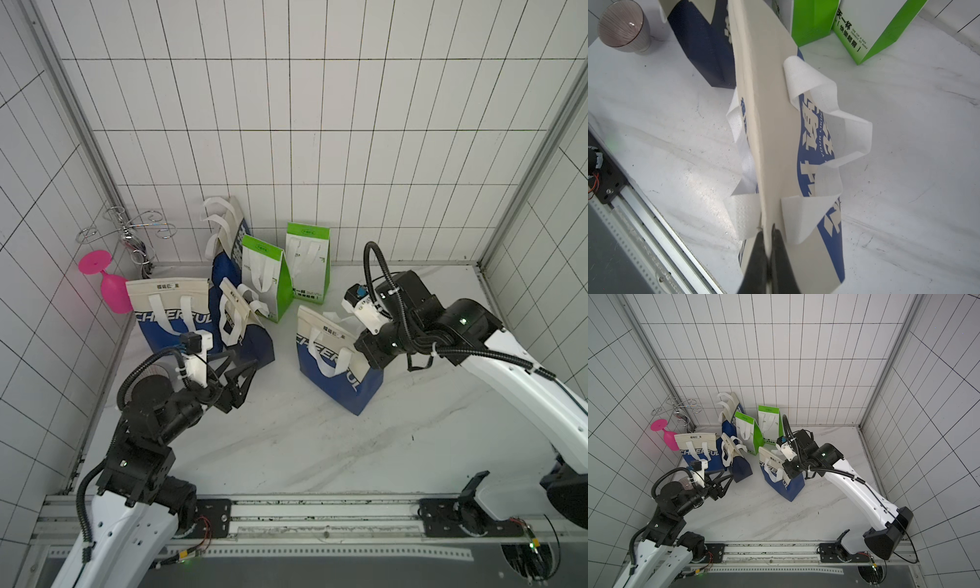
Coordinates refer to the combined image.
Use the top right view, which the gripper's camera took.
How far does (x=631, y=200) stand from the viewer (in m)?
0.342

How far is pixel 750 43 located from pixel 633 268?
0.486 meters

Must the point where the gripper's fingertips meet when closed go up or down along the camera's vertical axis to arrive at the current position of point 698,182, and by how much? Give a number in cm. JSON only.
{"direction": "down", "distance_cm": 2.3}

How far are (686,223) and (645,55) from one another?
0.408 metres

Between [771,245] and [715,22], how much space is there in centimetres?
25.0

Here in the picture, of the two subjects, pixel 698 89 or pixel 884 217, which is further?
pixel 698 89

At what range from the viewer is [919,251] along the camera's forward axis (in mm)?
335

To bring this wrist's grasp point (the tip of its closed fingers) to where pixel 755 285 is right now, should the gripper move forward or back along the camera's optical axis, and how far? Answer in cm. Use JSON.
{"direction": "back", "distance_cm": 3.7}

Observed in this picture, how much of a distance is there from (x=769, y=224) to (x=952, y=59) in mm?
533

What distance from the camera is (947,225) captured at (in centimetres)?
34.3

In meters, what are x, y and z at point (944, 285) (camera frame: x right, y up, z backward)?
(0.288, -0.234, -0.328)

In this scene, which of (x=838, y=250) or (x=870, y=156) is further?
(x=870, y=156)

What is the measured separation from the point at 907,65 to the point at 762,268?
0.480 meters

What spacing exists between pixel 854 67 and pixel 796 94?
33.3 cm

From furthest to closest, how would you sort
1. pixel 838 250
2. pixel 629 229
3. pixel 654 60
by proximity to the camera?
1. pixel 654 60
2. pixel 629 229
3. pixel 838 250

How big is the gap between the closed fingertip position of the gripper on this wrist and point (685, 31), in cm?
28.6

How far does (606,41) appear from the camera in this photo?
348 mm

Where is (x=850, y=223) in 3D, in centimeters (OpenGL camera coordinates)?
(13.0, -14.1, -34.1)

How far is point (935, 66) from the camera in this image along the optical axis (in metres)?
0.391

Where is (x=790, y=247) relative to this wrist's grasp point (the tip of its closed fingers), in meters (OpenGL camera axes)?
(0.012, -0.006, -0.004)

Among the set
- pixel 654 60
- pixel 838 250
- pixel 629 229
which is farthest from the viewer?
pixel 654 60

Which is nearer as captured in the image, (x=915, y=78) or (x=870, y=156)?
(x=870, y=156)

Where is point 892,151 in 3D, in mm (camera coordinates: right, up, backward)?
(220, -9, -363)

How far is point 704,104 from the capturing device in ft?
1.225

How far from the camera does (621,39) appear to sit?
0.375 metres

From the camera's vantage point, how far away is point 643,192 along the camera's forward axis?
1.127 feet

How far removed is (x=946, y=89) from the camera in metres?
0.384
